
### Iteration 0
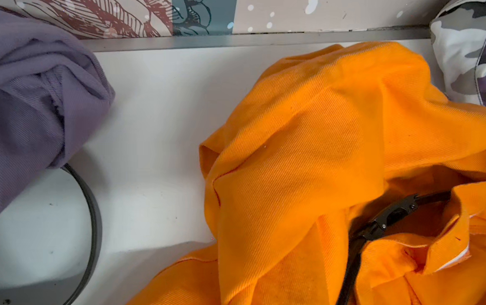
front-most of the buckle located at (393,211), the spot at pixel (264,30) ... The buckle located at (393,211)
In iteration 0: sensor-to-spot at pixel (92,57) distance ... 9.6 inches

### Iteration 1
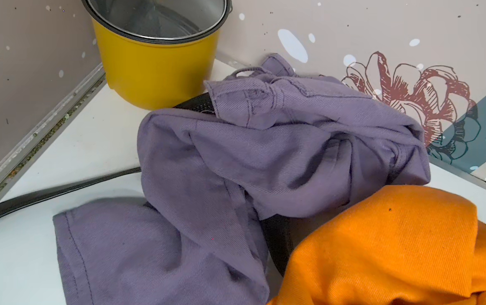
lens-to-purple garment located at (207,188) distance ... 11.3 inches
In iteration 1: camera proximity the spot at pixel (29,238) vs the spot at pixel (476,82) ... The spot at pixel (29,238)
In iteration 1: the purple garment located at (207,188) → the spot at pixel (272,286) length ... 5.0 inches
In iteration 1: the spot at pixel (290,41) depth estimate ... 18.9 inches
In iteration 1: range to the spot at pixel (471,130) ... 19.2 inches
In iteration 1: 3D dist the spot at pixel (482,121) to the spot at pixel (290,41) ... 12.4 inches
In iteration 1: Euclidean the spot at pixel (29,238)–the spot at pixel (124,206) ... 4.1 inches
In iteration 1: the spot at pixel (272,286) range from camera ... 12.1 inches
